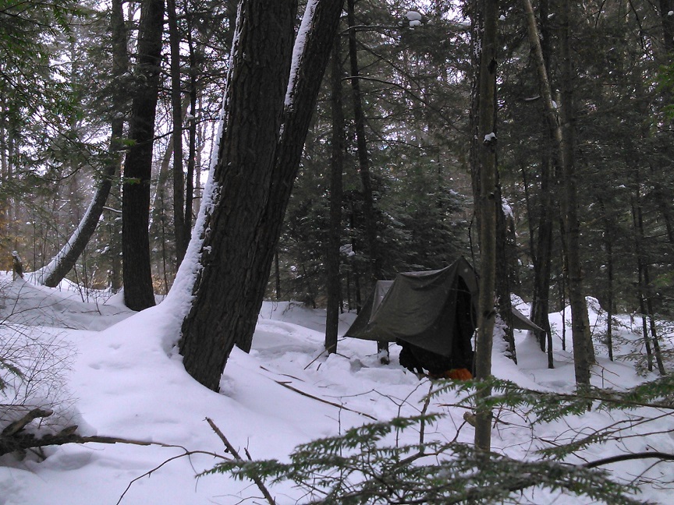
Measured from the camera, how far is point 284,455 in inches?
142

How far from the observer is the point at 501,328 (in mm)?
10979

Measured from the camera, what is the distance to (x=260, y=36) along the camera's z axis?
15.6 ft

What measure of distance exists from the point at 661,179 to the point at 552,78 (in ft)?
8.91

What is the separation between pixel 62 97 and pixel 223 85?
793 centimetres

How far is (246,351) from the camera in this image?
22.4 ft

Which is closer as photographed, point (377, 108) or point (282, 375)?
point (282, 375)

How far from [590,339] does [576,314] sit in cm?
384

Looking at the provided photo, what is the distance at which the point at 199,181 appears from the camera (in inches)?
771

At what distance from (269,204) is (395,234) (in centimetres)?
955

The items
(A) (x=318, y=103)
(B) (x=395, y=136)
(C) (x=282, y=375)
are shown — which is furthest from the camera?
(B) (x=395, y=136)

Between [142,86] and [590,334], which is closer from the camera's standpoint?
[142,86]

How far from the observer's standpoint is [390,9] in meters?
12.5

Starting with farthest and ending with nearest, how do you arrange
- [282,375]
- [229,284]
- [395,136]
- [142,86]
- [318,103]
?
[395,136]
[318,103]
[142,86]
[282,375]
[229,284]

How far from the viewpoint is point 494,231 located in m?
4.08

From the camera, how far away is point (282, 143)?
528 centimetres

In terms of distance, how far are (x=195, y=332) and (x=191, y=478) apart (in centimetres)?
159

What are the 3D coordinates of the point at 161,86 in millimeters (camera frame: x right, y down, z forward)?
(-3445, -3272, 10329)

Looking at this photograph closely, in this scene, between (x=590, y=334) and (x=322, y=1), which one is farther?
(x=590, y=334)

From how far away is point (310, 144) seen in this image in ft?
37.8

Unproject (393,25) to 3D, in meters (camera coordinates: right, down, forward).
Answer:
(1.21, -4.90, 11.50)

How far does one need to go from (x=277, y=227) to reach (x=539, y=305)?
9.75m

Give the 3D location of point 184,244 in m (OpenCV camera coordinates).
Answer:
(-3.02, -0.16, 10.41)
